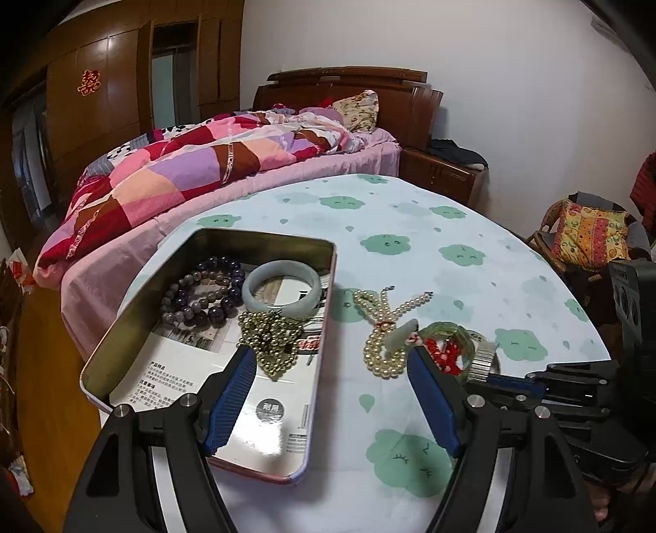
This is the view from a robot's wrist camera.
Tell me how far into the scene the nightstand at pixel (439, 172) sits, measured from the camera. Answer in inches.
53.9
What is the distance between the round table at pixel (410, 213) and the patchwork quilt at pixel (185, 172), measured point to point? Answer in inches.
29.5
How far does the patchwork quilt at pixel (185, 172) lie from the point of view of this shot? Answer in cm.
69.6
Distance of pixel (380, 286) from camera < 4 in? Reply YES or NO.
NO.
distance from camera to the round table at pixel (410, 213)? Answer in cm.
37.2
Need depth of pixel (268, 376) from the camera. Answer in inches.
6.6
